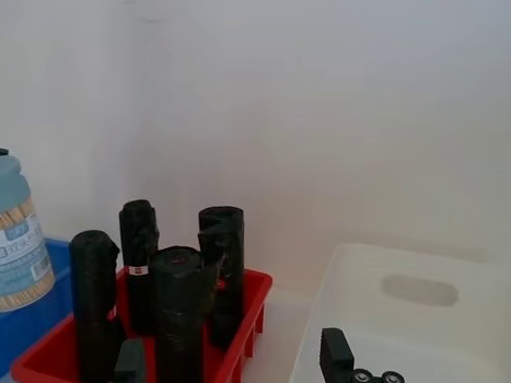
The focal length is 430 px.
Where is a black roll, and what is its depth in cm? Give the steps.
Pixel: (94, 253)
Endpoints: (73, 310), (115, 307)
Size in pixels = sqrt((115 - 73)^2 + (310 - 307)^2) = 42 px
True size: about 3.7 cm
Distance from the camera = focal length * true size / size in pixels = 430 * 3.7 / 42 = 37.9 cm
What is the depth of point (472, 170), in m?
0.48
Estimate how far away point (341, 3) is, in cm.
46.8
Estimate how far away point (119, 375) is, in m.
0.15
